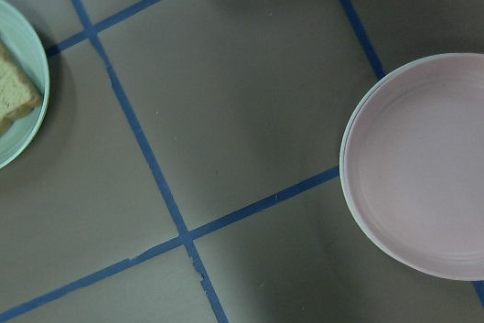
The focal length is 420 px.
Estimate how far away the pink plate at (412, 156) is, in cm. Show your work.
True size ≈ 18.5 cm
Opposite edges: (412, 62), (412, 266)
Size in pixels = 266 − 62 = 204 px
Depth = focal length × true size / size in pixels = 420 × 18.5 / 204 = 38.1 cm
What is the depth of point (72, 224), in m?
0.45
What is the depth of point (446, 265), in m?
0.39
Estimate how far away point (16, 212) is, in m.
0.46
